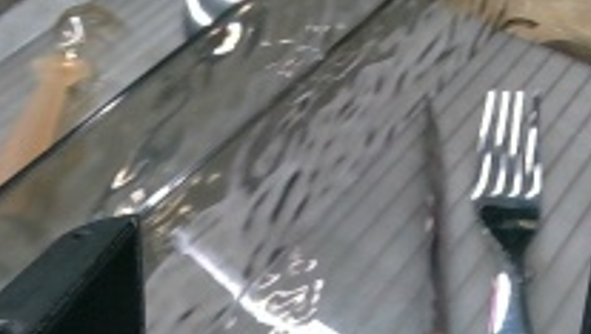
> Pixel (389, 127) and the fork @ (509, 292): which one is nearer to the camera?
Of pixel (389, 127) and the fork @ (509, 292), nearest the camera position is the fork @ (509, 292).
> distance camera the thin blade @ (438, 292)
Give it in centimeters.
Measured from the camera, the thin blade @ (438, 292) is 21.3 cm away.
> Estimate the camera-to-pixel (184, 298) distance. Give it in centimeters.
From the lens, pixel (184, 298) is about 18.8 cm away.
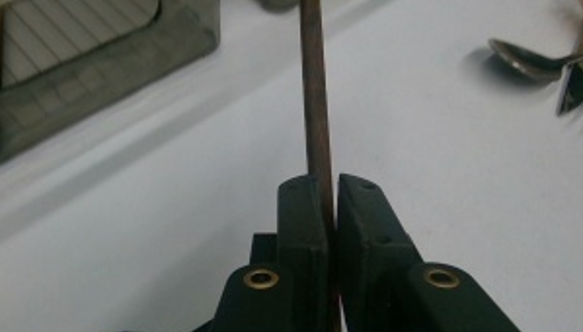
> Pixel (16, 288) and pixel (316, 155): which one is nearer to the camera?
Of pixel (16, 288) and pixel (316, 155), nearest the camera position is pixel (316, 155).
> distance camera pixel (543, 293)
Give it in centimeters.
Measured from the camera, pixel (543, 293) is 16.6 cm away.
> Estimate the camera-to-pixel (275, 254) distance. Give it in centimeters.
From the lens, pixel (275, 254) is about 8.6 cm away.
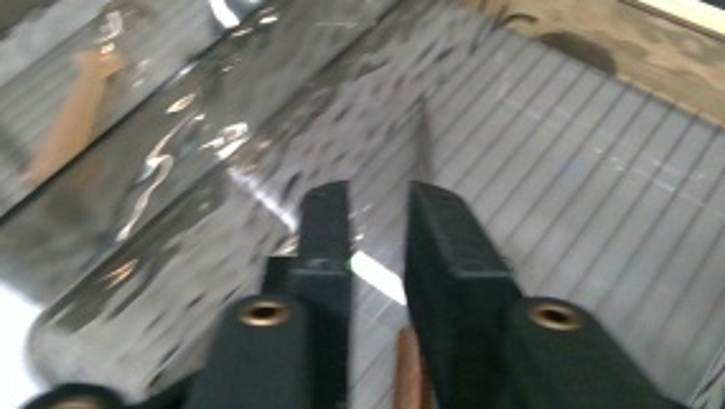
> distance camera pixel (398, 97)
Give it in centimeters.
Measured from the camera, pixel (398, 97) is 23.6 cm away.
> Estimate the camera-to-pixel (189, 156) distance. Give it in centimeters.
From the lens, pixel (189, 156) is about 20.6 cm away.
